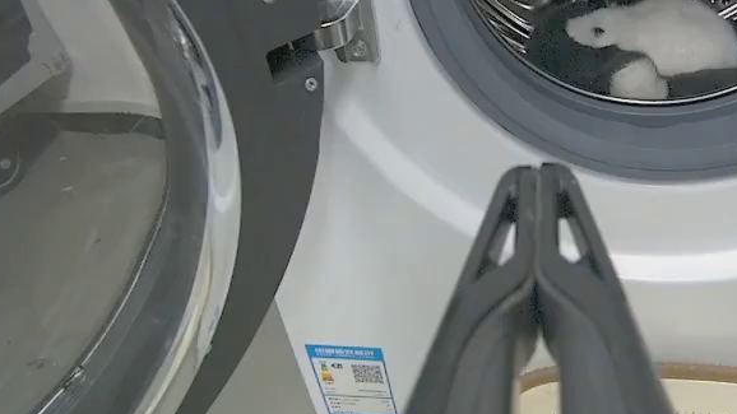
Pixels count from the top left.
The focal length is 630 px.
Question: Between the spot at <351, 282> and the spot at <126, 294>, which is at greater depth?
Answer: spot at <351, 282>

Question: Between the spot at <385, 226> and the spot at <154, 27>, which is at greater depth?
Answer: spot at <385, 226>

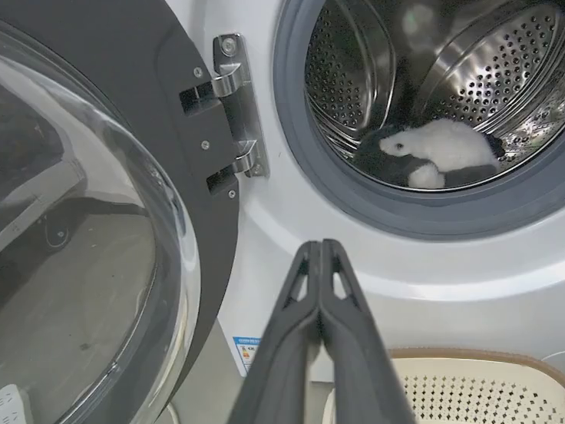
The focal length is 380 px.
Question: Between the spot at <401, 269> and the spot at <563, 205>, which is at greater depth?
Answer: spot at <401, 269>

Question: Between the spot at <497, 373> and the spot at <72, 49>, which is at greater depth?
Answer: spot at <497, 373>

